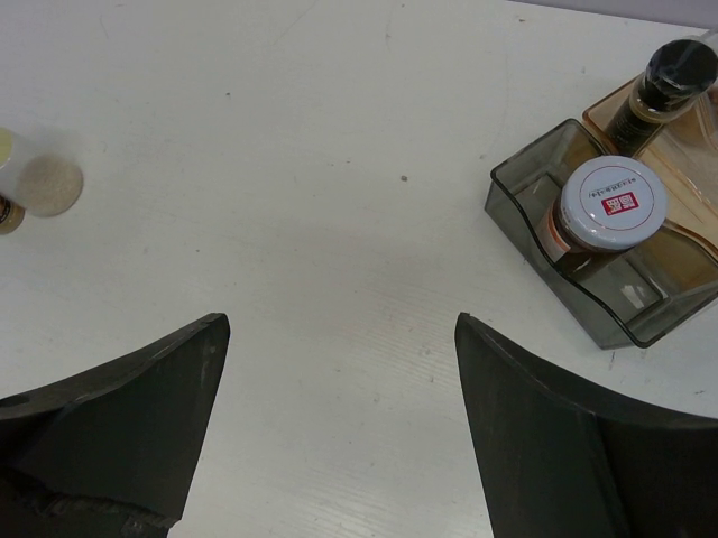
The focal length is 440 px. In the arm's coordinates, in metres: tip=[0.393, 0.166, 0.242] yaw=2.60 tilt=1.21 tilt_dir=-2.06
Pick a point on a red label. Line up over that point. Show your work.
Red label: at (624, 202)
Spot straight below the gripper: (387, 379)
Offset right in the image ~ 0.158 m
Offset up in the image ~ 0.100 m
Image right, in the arm's axes = (cos(yaw), sin(yaw)) = (cos(2.60), sin(2.60)) = (-0.857, 0.516)
Image up, in the arm's axes = (-sin(yaw), cos(yaw)) = (-0.516, -0.857)
Move = offset right * image right + offset up * image up = 0.158 * (-0.857, 0.516) + 0.100 * (-0.516, -0.857) = (-0.187, -0.004) m
New position = tip + move = (0.393, 0.166) + (-0.187, -0.004) = (0.206, 0.162) m
Length of the move = sqrt((-0.187)**2 + (-0.004)**2) = 0.187 m
Already lined up (within 0.02 m)? 0.187 >= 0.02, so no
